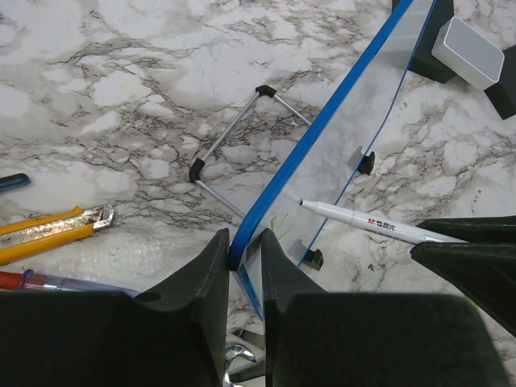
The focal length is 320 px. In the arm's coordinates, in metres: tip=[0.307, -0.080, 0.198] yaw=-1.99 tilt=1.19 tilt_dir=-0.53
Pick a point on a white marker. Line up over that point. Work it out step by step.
White marker: at (363, 221)
Going straight down, the gripper lands at: (246, 237)
Gap right in the picture ≈ 0.067 m
Gap up in the picture ≈ 0.014 m
Picture right, in the arm's axes = (cos(yaw), sin(yaw)) = (cos(-1.99), sin(-1.99)) = (-0.407, -0.913)
Picture up, in the arm's axes = (-sin(yaw), cos(yaw)) = (0.913, -0.407)
Move = gap right · picture right + gap up · picture up = 0.067 · (-0.407, -0.913) + 0.014 · (0.913, -0.407) = (-0.014, -0.067) m
Target = tip + move = (0.307, -0.080) + (-0.014, -0.067) = (0.293, -0.147) m
Distance to move = √((-0.014)² + (-0.067)²) = 0.068 m
Lined up already (within 0.02 m)? 0.068 ≥ 0.02, so no
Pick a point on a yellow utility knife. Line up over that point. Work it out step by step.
Yellow utility knife: at (29, 237)
Going straight down, the gripper lands at: (246, 237)
Gap right in the picture ≈ -0.151 m
Gap up in the picture ≈ 0.020 m
Picture right, in the arm's axes = (cos(yaw), sin(yaw)) = (cos(-1.99), sin(-1.99)) = (-0.407, -0.913)
Picture up, in the arm's axes = (-sin(yaw), cos(yaw)) = (0.913, -0.407)
Move = gap right · picture right + gap up · picture up = -0.151 · (-0.407, -0.913) + 0.020 · (0.913, -0.407) = (0.080, 0.130) m
Target = tip + move = (0.307, -0.080) + (0.080, 0.130) = (0.387, 0.050) m
Distance to move = √(0.080² + 0.130²) = 0.153 m
Lined up already (within 0.02 m)? 0.153 ≥ 0.02, so no
